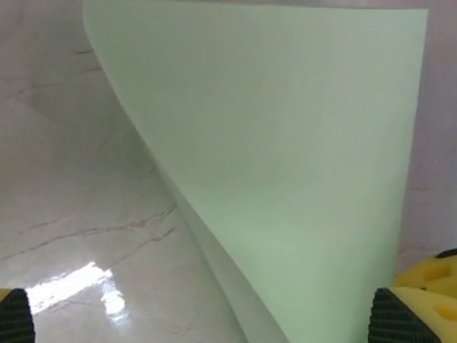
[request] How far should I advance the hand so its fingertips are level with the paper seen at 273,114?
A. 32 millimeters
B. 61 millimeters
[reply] B
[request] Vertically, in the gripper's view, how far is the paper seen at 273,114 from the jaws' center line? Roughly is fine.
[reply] 10 millimeters up
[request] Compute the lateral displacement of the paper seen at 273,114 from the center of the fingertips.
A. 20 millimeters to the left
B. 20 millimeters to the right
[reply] B
